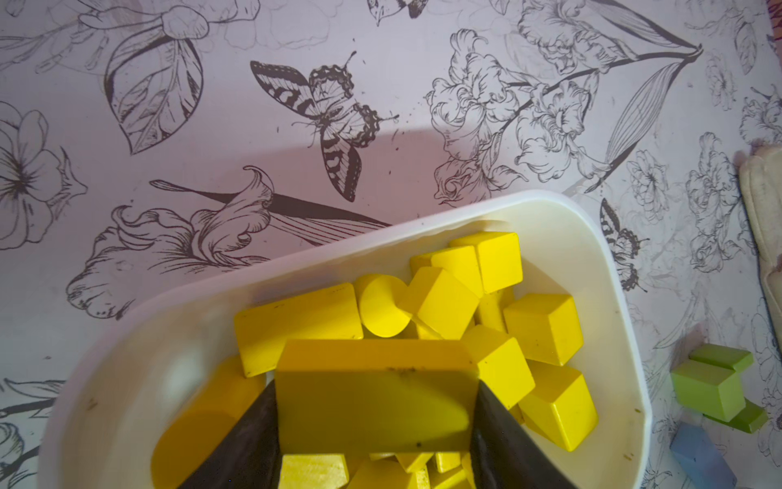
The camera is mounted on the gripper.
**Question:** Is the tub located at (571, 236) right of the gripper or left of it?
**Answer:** My answer: right.

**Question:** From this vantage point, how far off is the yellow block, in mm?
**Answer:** Its depth is about 79 mm.

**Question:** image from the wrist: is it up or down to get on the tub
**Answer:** I'd say up.

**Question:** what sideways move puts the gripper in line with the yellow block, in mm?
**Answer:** Around 2 mm left.

